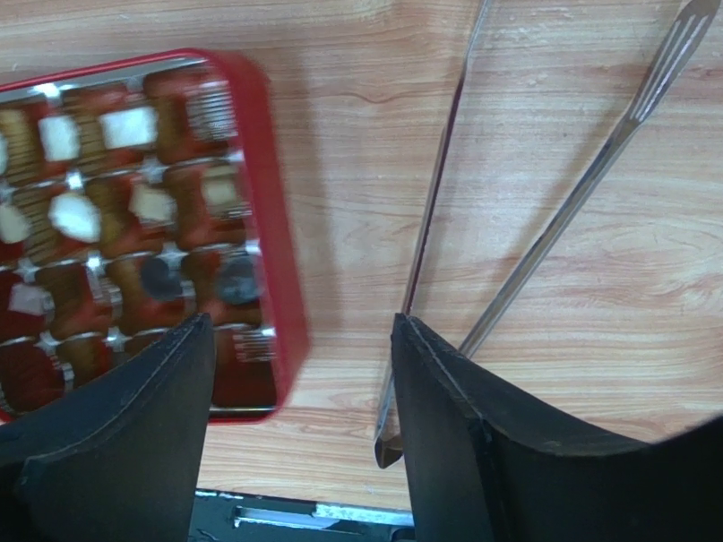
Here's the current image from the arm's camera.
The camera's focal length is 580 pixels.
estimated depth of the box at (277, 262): 30.1 cm
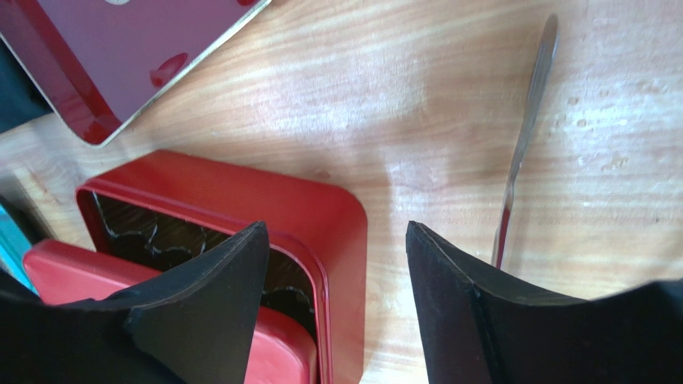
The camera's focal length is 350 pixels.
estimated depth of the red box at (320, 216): 17.4 cm
